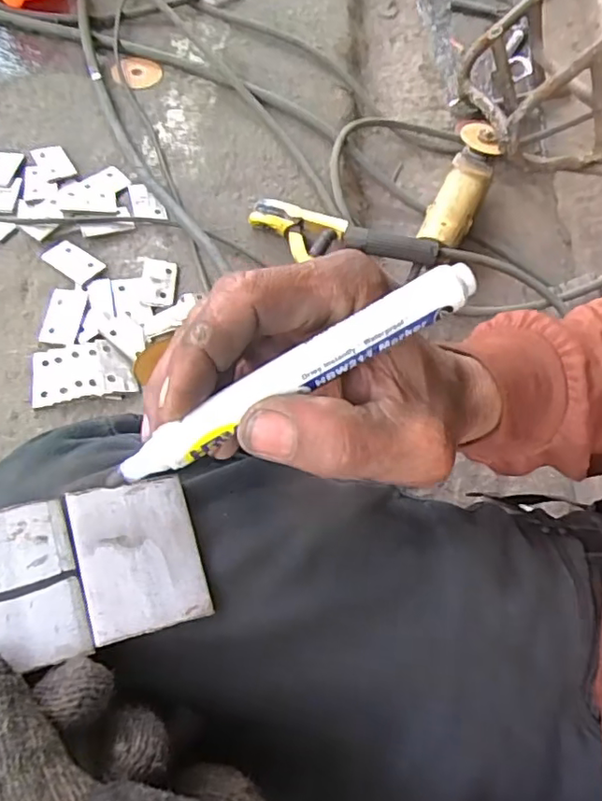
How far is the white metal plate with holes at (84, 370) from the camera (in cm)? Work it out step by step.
Edges: (31, 385), (131, 368)
Physical span ≈ 11.1 cm
Span in pixels = sqrt((131 - 31)^2 + (385 - 368)^2) = 101 px
Focal length ≈ 580 px
Distance from the camera = focal length * physical span / span in pixels = 580 * 11.1 / 101 = 63.7 cm
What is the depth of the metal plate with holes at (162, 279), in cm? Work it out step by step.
Edges: (159, 259), (159, 308)
Physical span ≈ 5.9 cm
Span in pixels = 308 - 259 = 49 px
Distance from the camera = focal length * physical span / span in pixels = 580 * 5.9 / 49 = 69.8 cm
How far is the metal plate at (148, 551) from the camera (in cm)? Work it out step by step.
Edges: (119, 486), (151, 633)
Physical span ≈ 5.2 cm
Span in pixels = sqrt((151 - 119)^2 + (633 - 486)^2) = 150 px
Distance from the camera = focal length * physical span / span in pixels = 580 * 5.2 / 150 = 20.1 cm
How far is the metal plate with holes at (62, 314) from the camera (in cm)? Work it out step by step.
Edges: (72, 289), (55, 346)
Physical span ≈ 6.7 cm
Span in pixels = sqrt((72 - 55)^2 + (346 - 289)^2) = 59 px
Distance from the camera = focal length * physical span / span in pixels = 580 * 6.7 / 59 = 65.9 cm
